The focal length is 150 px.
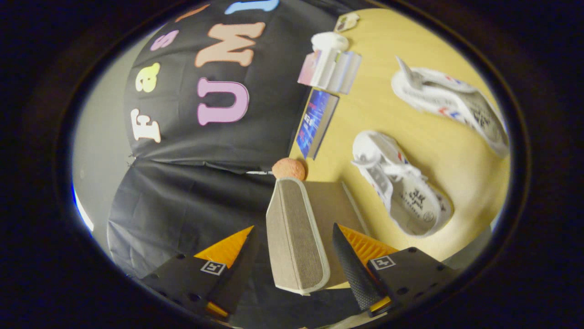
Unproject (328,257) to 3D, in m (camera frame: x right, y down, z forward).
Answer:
(0.047, 0.146, 0.180)

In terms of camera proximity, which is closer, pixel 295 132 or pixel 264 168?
pixel 295 132

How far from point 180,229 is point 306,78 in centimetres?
102.0

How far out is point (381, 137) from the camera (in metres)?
0.21

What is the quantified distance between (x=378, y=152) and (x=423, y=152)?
9.5cm

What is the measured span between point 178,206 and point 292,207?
0.82 meters

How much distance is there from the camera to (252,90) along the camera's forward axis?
26.46 inches

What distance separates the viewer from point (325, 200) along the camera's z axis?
30.5 centimetres

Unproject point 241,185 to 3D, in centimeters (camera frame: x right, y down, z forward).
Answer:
(-35.2, 11.4, 92.4)

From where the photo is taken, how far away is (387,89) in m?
0.23

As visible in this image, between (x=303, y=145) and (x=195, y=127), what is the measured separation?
69.9cm

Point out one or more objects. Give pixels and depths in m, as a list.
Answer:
- storage box (333, 201): 0.312 m
- yellow table (365, 114): 0.313 m
- blue book (316, 123): 0.489 m
- orange ball (289, 169): 0.600 m

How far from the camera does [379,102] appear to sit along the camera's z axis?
0.27m

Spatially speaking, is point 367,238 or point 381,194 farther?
point 381,194

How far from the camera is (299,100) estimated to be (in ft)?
2.53

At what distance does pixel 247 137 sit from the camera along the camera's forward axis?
2.873 ft

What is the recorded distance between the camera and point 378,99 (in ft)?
0.88

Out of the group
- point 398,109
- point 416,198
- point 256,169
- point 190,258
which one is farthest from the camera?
point 256,169
